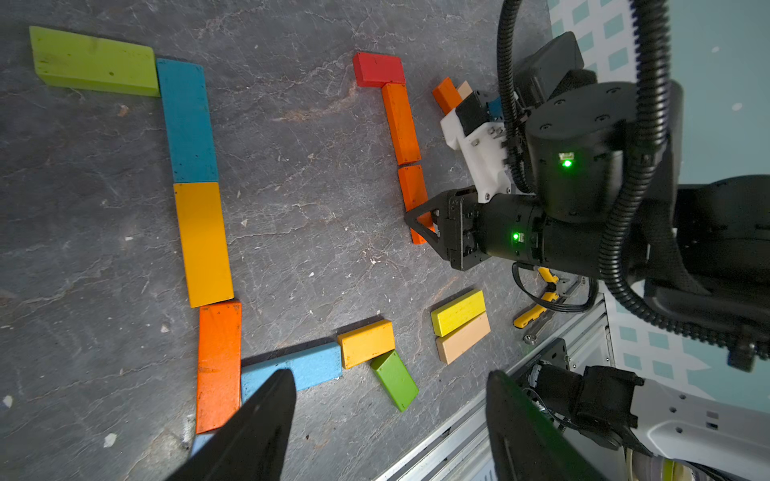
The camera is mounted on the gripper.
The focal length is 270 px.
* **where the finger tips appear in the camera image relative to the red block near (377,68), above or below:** Below
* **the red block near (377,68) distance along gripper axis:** 11.6 inches
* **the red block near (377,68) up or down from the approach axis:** Up
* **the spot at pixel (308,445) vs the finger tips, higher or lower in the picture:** Lower
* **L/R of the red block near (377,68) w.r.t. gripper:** Left
